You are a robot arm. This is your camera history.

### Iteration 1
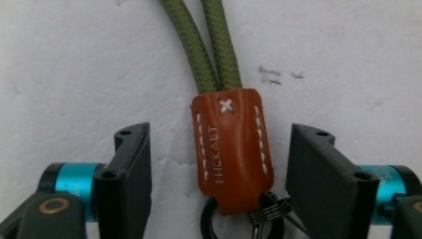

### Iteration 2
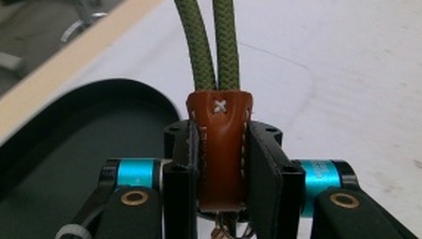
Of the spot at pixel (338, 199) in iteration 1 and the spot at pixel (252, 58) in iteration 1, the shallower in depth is the spot at pixel (338, 199) in iteration 1.
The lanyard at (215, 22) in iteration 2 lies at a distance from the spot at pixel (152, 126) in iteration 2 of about 0.223 m.
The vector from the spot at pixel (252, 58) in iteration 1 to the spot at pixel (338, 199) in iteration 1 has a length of 0.060 m.
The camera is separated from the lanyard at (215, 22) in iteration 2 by 0.090 m.
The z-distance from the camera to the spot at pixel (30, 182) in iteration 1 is 0.109 m.
